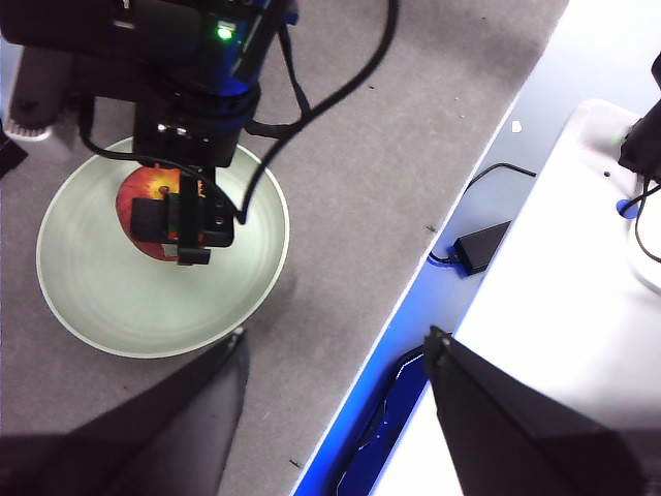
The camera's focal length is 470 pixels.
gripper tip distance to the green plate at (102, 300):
31.1 cm
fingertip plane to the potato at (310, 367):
not found
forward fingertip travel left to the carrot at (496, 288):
no carrot visible
